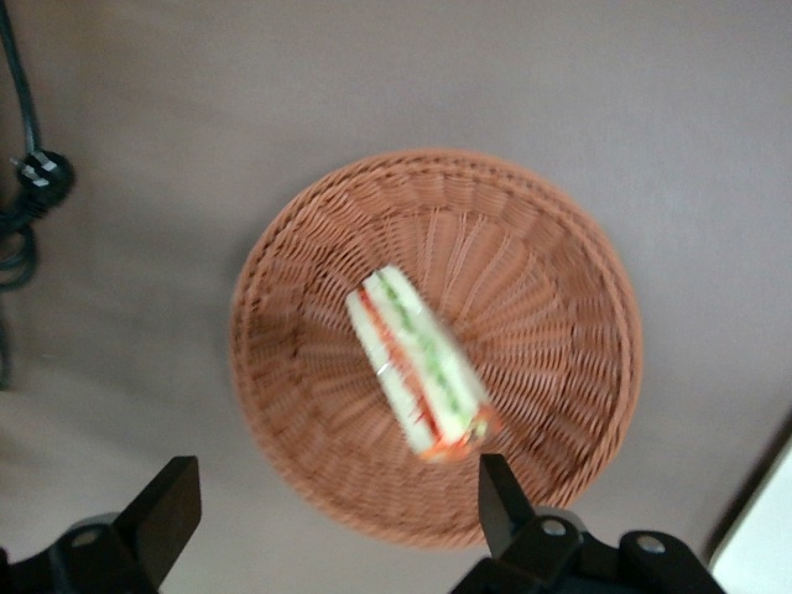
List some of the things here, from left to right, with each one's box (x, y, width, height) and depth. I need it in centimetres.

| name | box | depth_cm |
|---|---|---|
| black power cord | [0, 0, 74, 390] | 38.1 |
| brown wicker basket | [231, 150, 410, 398] | 36.0 |
| wrapped sandwich | [346, 266, 153, 196] | 27.2 |

